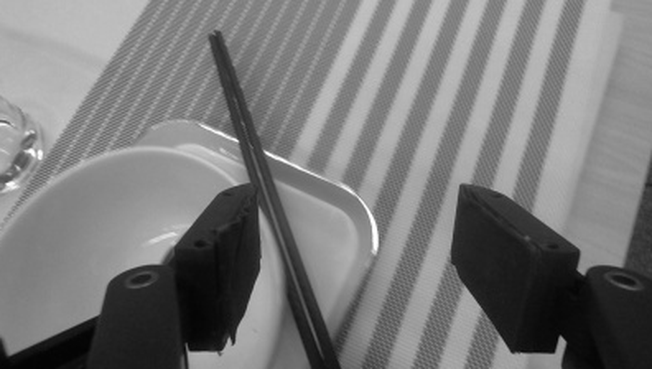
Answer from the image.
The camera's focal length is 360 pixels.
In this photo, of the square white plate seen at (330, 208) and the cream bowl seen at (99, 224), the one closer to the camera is the cream bowl.
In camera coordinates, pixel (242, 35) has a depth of 9.6 inches.
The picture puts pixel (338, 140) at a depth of 8.4 inches.
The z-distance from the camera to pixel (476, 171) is 7.9 inches.
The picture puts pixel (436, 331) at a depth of 7.0 inches.
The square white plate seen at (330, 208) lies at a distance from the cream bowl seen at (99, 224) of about 4.5 inches.
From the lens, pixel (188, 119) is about 8.9 inches away.
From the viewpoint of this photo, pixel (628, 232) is 7.8 inches away.
